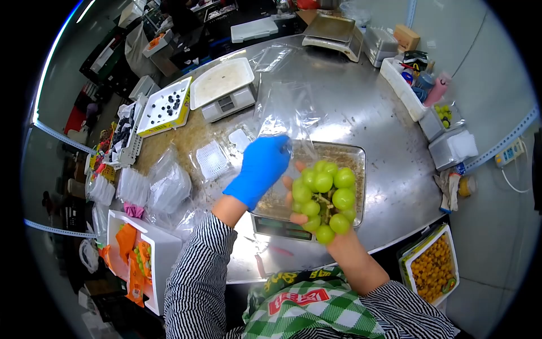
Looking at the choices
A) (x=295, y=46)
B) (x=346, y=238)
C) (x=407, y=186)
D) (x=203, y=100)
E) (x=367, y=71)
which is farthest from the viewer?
(x=295, y=46)

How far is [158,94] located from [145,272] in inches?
42.74

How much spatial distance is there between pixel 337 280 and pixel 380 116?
64.6cm

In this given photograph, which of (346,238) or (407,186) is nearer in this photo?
(346,238)

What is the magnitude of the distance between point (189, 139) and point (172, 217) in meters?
0.380

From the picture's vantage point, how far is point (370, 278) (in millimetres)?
270

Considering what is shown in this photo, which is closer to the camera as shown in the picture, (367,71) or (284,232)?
(284,232)

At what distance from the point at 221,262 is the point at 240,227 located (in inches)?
13.94

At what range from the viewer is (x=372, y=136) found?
0.615 m

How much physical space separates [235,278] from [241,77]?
80.8 cm

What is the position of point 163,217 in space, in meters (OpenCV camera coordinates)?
(-0.566, 0.221, 0.660)

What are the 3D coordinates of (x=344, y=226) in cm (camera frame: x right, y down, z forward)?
(8.7, 7.8, 22.6)

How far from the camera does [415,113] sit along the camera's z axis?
564 millimetres

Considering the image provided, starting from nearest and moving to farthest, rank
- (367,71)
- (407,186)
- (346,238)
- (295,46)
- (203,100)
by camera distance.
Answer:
(346,238) < (407,186) < (203,100) < (367,71) < (295,46)

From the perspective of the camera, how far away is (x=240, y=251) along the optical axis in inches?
22.35

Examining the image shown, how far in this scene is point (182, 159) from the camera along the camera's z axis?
0.725 meters

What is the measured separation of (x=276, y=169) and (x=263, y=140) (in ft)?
0.173

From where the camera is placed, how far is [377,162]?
23.13 inches

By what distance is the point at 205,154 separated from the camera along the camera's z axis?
2.208 ft

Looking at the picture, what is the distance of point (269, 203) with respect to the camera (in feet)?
1.626

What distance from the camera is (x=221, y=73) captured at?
0.679 meters

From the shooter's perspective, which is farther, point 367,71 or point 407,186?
point 367,71

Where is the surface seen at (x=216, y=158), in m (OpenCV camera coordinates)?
(-0.273, -0.053, 0.671)
